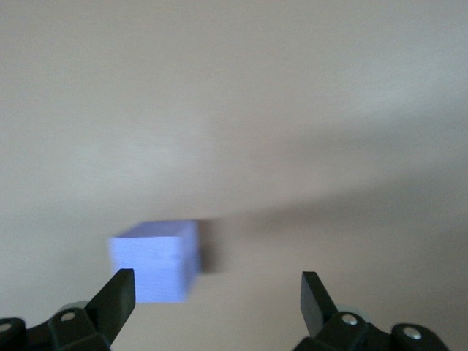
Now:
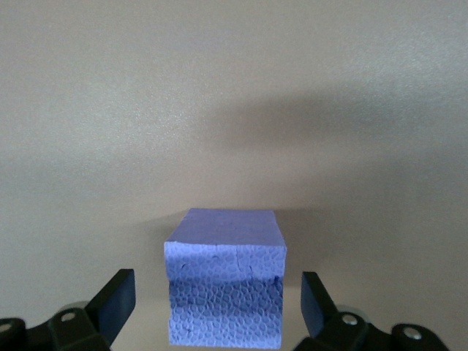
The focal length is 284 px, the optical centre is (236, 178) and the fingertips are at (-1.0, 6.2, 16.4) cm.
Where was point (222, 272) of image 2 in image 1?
[144, 254]
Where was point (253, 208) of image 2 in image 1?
[184, 219]
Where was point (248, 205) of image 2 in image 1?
[178, 217]
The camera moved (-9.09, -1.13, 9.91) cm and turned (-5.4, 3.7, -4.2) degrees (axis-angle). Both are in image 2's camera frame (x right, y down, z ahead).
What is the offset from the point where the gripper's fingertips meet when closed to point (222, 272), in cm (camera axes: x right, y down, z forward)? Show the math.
Same point in image 1: (144, 254)
Lens distortion: small
Without the rotation = (144, 254) rotated by (5.4, -3.7, 4.2) degrees = (121, 220)
Shift in x = 121 - 222 = -101 px
Pixels from centre = 121 - 236 = -115 px
Depth = (focal length * move right - pixels from centre * move ahead) / shift = (284 * (-9.09) - (-115) * 9.91) / (-101) = (-2581.56 - (-1139.65)) / (-101) = -1441.91 / (-101) = 14.3 cm
Right of the camera = (x - centre x) * depth / focal length = (222 - 236) * 14.3 / 284 = -0.7 cm
Down from the camera = (y - centre y) * depth / focal length = (272 - 178) * 14.3 / 284 = 4.7 cm
Offset = (right, down, depth) - fingertips = (-0.7, 4.7, 14.3) - (-1.0, 6.2, 16.4) = (0.3, -1.5, -2.1) cm
Between the fingers? maybe
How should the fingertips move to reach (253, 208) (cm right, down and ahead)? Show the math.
Same point in image 1: (184, 219)
Lens distortion: small
Without the rotation = (184, 219) rotated by (5.4, -3.7, 4.2) degrees = (163, 188)
Shift in x = 163 - 253 = -90 px
Pixels from centre = 163 - 236 = -73 px
Depth = (focal length * move right - pixels from centre * move ahead) / shift = (284 * (-9.09) - (-73) * 9.91) / (-90) = (-2581.56 - (-723.43)) / (-90) = -1858.13 / (-90) = 20.6 cm
Right of the camera = (x - centre x) * depth / focal length = (253 - 236) * 20.6 / 284 = 1.2 cm
Down from the camera = (y - centre y) * depth / focal length = (208 - 178) * 20.6 / 284 = 2.2 cm
Offset = (right, down, depth) - fingertips = (1.2, 2.2, 20.6) - (-1.0, 6.2, 16.4) = (2.2, -4.0, 4.2) cm
Between the fingers? no
